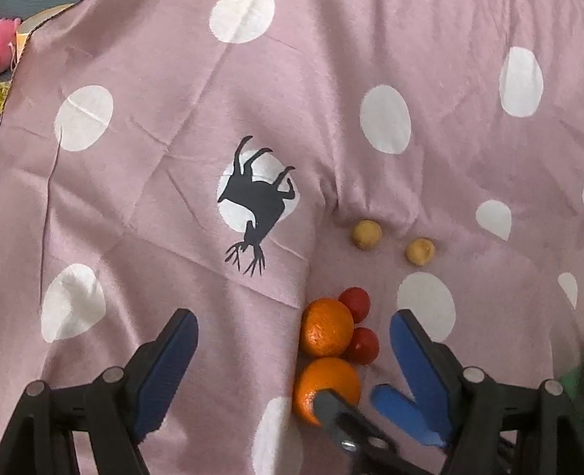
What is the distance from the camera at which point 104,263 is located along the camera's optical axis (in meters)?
0.194

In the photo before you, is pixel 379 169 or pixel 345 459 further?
pixel 379 169

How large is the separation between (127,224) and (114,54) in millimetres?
184

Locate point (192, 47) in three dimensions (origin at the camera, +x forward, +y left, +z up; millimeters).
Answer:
(241, 98, 185)

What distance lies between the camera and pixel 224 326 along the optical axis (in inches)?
7.94

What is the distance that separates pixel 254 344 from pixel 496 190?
0.325m

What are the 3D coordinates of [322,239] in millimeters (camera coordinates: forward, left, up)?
(258, -26, -2)

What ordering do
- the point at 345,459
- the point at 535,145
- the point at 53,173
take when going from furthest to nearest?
1. the point at 535,145
2. the point at 53,173
3. the point at 345,459

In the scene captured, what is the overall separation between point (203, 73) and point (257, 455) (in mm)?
312

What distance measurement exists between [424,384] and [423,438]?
0.094 meters

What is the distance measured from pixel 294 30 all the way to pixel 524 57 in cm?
23.2

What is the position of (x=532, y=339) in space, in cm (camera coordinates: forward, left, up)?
(23.3, -25.6, -11.0)

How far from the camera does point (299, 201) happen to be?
0.752ft

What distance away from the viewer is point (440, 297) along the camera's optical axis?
261mm

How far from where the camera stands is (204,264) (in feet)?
0.727

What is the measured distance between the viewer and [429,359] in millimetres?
80

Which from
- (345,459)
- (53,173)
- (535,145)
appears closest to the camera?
(345,459)

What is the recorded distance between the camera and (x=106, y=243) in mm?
206

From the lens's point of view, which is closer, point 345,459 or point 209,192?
point 345,459

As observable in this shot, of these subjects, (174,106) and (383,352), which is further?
(174,106)

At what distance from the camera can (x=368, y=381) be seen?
204mm

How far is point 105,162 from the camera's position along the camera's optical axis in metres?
0.232

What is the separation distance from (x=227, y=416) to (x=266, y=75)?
10.97 inches
